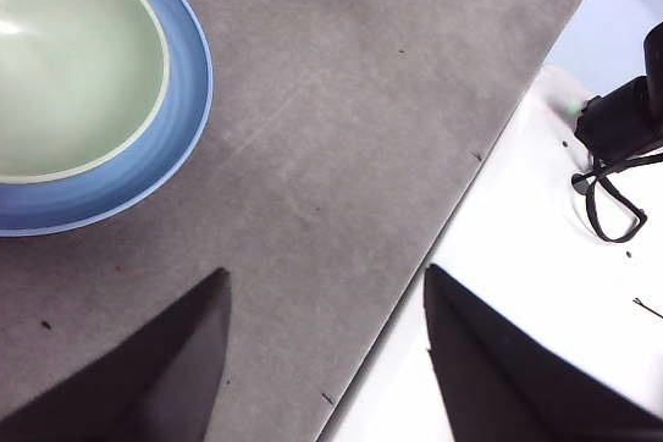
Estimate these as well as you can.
[request] Measuring x from the photo's centre, increasing to the right, is the plate located at <178, 117>'s horizontal error negative or positive?
[reply] negative
[request] With x growing to the right, is centre_x minus the bowl located at <32, 56>'s x greater than zero?
[reply] yes
